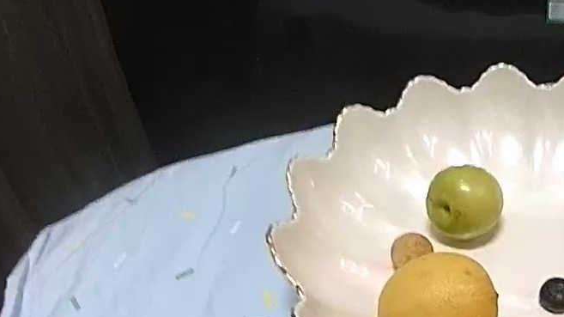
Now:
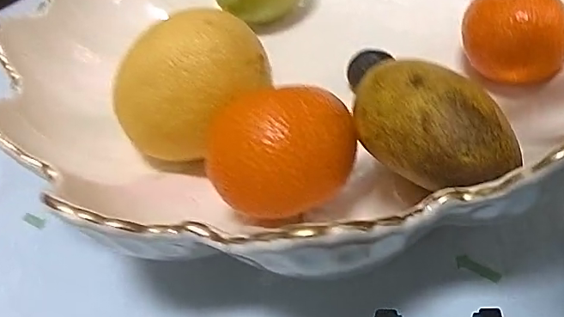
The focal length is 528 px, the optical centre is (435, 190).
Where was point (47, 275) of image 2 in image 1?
out of view
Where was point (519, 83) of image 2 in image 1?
out of view
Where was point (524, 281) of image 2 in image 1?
out of view
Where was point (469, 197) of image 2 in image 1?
out of view
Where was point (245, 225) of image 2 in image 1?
out of view
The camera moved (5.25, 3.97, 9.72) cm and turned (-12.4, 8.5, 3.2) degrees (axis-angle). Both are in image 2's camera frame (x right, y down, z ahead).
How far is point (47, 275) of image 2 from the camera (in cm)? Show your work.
In image 1: out of view, so can't triangulate
Depth ≈ 16.3 cm
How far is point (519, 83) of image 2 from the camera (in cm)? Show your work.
In image 1: out of view, so can't triangulate
Depth ≈ 20.5 cm
